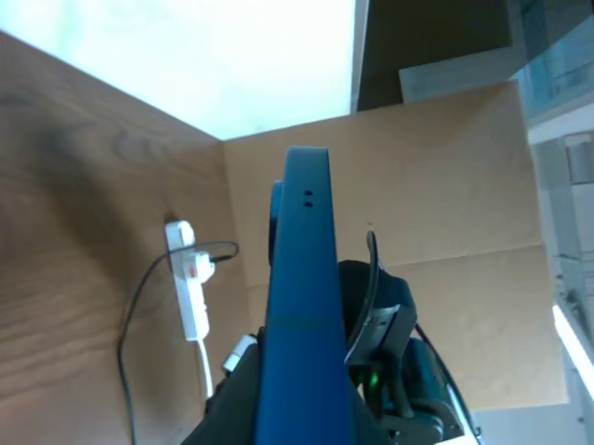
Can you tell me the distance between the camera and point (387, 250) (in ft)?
3.381

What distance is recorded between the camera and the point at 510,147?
97.0 centimetres

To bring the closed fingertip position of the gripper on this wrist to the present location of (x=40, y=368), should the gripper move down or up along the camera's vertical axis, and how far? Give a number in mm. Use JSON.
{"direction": "down", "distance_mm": 103}

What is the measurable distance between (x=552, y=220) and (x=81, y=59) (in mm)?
3443

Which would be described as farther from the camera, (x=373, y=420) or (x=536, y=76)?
(x=536, y=76)

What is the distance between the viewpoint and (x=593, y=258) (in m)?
2.748

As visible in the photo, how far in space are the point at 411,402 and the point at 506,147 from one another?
83.9 cm

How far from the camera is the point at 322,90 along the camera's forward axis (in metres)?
0.802

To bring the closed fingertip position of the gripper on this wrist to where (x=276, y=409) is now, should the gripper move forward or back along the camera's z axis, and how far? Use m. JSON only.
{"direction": "back", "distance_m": 0.031}

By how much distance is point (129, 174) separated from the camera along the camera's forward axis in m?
0.587

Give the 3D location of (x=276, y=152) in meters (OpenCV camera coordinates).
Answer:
(-0.055, -0.185, 1.069)

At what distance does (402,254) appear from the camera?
102.6 centimetres

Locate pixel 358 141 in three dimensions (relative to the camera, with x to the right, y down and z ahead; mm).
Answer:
(156, -207, 1029)

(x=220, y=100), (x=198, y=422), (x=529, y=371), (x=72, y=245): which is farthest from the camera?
(x=529, y=371)

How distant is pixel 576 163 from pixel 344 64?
3.013m

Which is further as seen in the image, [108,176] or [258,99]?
[258,99]

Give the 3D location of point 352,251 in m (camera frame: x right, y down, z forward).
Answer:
(0.142, 0.075, 1.045)

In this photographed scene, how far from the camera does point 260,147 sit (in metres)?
1.077

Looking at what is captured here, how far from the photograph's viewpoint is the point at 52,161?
0.431 metres

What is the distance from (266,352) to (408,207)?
989 millimetres

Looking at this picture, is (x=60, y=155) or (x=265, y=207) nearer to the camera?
(x=60, y=155)

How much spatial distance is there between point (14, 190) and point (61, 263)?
89 millimetres

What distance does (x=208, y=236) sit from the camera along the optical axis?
88.0cm

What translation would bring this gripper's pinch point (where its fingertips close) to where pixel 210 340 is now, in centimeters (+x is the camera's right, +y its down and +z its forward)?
(-16.6, 19.7, 68.7)

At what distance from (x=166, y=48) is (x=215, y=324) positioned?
1.773 feet

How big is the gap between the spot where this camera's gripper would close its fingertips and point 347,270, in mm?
235

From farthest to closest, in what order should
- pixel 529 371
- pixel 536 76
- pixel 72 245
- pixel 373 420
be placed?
pixel 536 76 → pixel 529 371 → pixel 72 245 → pixel 373 420
